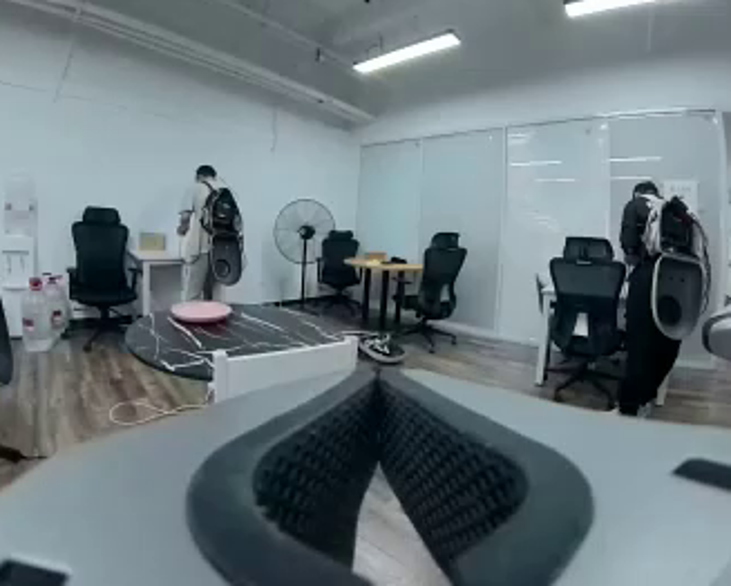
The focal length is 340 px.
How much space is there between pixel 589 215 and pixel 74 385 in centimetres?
435.9

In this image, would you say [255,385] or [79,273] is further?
[79,273]

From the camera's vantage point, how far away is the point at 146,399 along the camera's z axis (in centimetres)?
188.7

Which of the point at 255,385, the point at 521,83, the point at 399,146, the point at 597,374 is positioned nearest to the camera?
the point at 255,385

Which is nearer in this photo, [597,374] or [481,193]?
[597,374]

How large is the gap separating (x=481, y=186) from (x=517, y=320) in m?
1.53

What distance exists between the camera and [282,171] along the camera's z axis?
4.03 m

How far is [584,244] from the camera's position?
195.4 cm

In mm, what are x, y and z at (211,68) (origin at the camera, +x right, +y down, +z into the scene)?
(-1618, -2208, 2742)

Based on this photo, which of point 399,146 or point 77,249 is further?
point 399,146

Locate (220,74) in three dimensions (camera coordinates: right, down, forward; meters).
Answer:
(-1.700, -2.397, 3.113)

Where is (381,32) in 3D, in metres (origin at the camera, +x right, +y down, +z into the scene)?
(0.184, -3.081, 3.232)

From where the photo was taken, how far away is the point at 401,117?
4.04 metres

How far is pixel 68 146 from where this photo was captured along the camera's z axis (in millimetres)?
2246

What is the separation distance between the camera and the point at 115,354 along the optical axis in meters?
2.34

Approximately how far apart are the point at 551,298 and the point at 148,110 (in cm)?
401.2

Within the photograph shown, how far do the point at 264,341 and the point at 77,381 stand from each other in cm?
168.7

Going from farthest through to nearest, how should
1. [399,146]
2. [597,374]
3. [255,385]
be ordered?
[399,146] > [597,374] > [255,385]

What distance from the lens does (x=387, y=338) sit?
10.137 ft

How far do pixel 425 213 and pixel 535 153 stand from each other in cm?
147.9

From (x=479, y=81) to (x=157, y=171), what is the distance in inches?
147.16

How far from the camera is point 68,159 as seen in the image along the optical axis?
7.484 ft

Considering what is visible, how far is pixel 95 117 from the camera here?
2.34 meters
